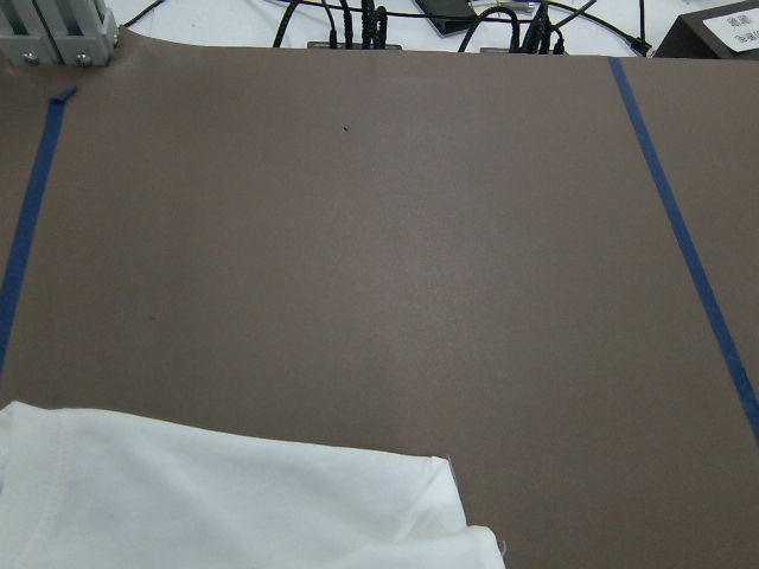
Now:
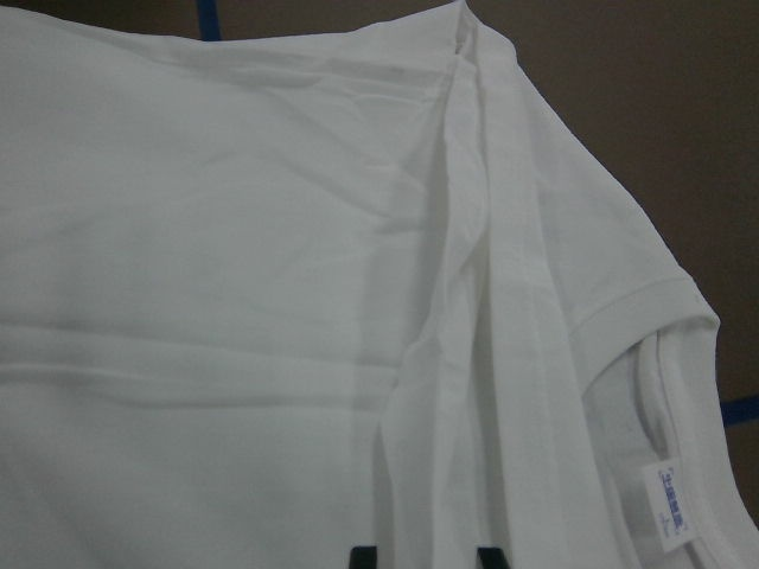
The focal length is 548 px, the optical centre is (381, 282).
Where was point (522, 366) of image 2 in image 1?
out of view
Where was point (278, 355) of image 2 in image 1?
out of view
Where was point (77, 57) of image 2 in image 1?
out of view
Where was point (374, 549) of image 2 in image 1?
out of view
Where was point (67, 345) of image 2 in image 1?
out of view
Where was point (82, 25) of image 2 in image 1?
out of view
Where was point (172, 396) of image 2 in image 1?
out of view
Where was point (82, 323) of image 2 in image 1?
out of view
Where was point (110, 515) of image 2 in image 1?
out of view
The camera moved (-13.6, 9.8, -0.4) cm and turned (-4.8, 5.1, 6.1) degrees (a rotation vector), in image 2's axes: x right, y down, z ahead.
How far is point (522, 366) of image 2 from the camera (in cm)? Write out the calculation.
Same point in image 1: out of view, so can't triangulate
Depth by eye ≈ 23.6 cm
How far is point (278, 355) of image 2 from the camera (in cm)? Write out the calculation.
Same point in image 1: out of view, so can't triangulate
Depth by eye ≈ 22.3 cm
